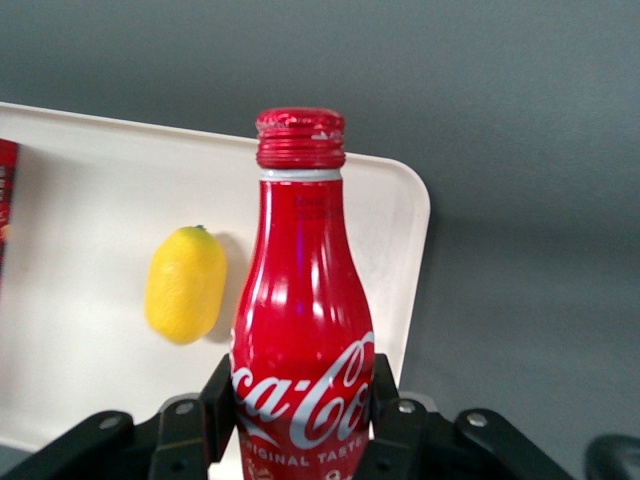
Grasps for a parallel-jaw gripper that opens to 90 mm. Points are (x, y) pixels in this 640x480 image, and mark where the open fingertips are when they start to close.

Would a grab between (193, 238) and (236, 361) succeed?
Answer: No

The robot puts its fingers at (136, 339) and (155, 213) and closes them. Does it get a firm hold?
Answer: No

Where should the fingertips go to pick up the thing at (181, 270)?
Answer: [[168, 224], [217, 343]]

